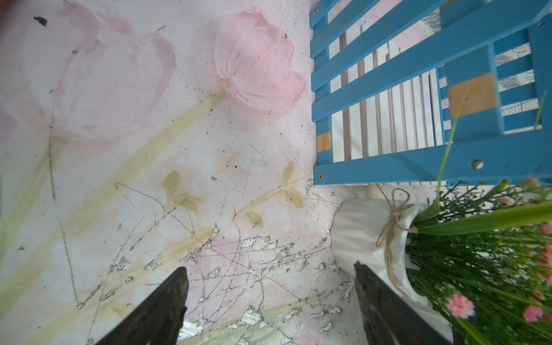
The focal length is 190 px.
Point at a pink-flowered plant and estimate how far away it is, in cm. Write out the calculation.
Location: (461, 307)
Opposite edges: (451, 313), (469, 300)
Span in pixels = √((469 − 451)² + (313 − 300)²) = 22 px
True span ≈ 1.1 cm
Depth = focal length × true span ÷ span in pixels = 190 × 1.1 ÷ 22 = 9.5 cm
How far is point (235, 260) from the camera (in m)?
0.175
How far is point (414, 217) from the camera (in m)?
0.177
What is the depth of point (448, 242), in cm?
16.2
